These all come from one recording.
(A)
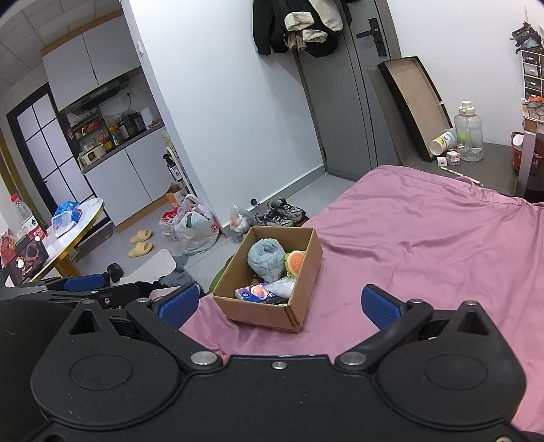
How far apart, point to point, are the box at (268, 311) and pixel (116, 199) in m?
2.44 m or so.
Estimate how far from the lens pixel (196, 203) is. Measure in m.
I'd estimate 1.65 m.
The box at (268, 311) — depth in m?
I'd estimate 0.41 m.
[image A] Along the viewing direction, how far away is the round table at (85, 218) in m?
Approximately 0.67 m.
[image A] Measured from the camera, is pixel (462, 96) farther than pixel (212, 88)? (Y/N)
N
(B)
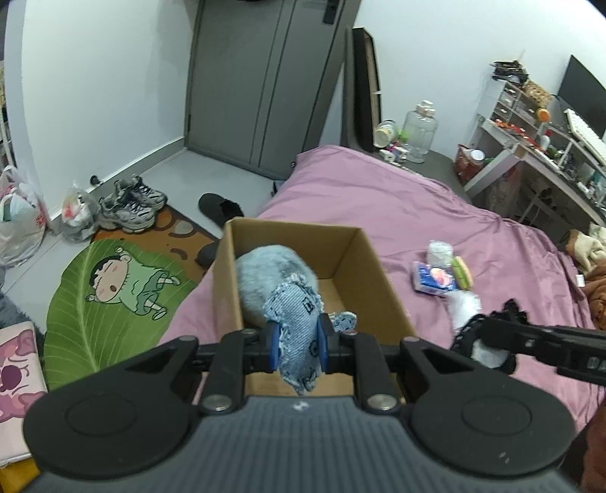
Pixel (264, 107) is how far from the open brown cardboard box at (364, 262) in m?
Estimated: 1.20 m.
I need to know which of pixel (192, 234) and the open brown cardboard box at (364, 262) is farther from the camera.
That would be pixel (192, 234).
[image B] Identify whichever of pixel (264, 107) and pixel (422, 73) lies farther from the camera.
The farther one is pixel (264, 107).
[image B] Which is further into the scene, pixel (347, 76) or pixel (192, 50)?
Pixel (192, 50) is further away.
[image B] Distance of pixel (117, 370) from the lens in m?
0.06 m, roughly.
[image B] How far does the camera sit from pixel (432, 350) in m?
About 0.08 m from the camera.
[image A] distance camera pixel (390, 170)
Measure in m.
0.77 m or so.
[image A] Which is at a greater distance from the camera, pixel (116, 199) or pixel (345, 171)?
Pixel (116, 199) is more distant.
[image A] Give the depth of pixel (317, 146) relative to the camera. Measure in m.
Maybe 1.86 m.
